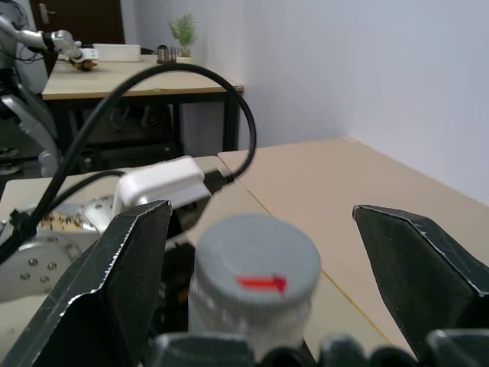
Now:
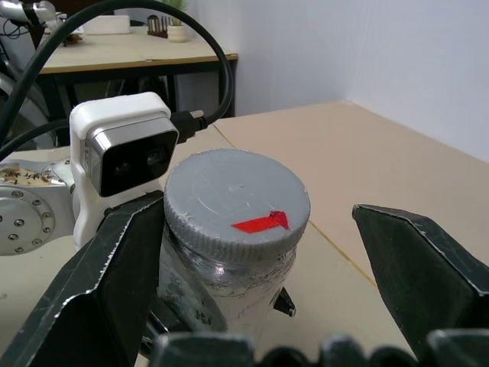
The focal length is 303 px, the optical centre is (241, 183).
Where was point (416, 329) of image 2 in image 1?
on the gripper
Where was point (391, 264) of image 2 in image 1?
on the gripper
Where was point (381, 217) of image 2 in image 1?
on the gripper
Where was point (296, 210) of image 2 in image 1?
moved
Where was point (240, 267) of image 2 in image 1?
moved
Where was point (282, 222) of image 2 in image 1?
moved
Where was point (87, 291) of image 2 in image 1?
on the gripper
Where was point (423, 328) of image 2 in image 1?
on the gripper
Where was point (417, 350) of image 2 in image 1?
on the gripper
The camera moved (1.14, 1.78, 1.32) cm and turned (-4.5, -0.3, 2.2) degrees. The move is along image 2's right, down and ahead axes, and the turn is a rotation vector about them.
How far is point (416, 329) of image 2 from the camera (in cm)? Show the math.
Same point in image 1: it moves with the camera, so can't triangulate
Depth by eye ≈ 7.2 cm
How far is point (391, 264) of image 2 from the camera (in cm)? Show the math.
Same point in image 1: it moves with the camera, so can't triangulate
Depth by eye ≈ 8.1 cm
